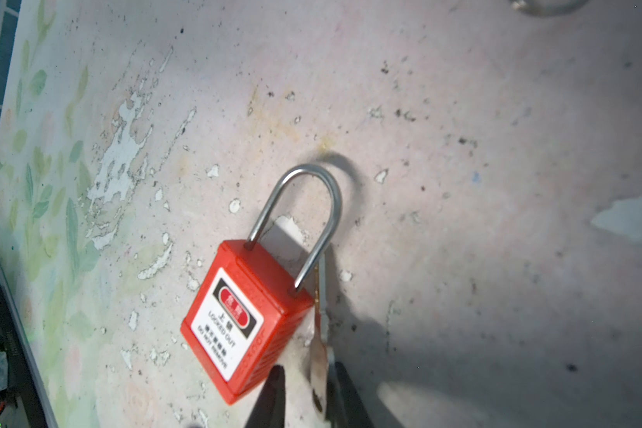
the red padlock at (249, 308) - width:
4.1 centimetres
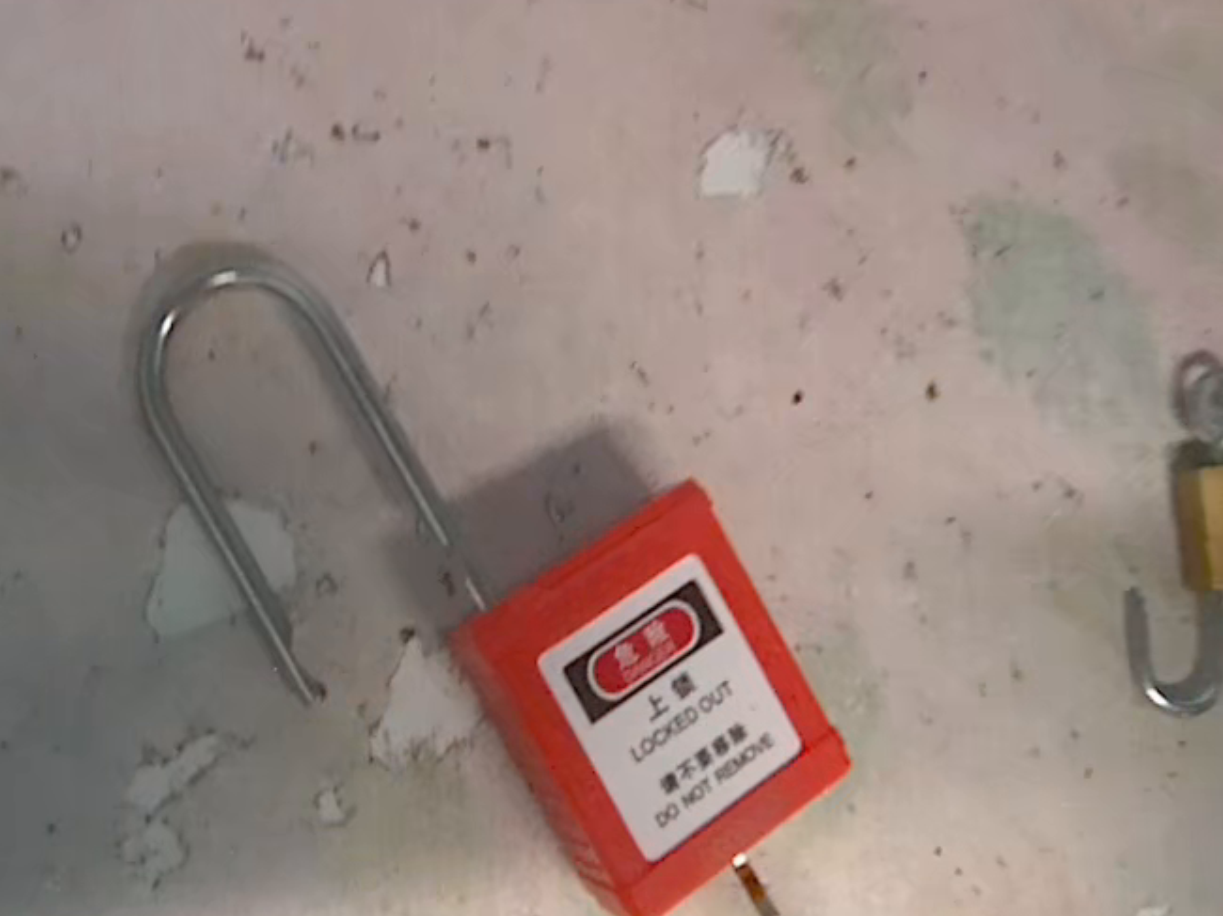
the white label at (655, 679) - width:
2.7 centimetres
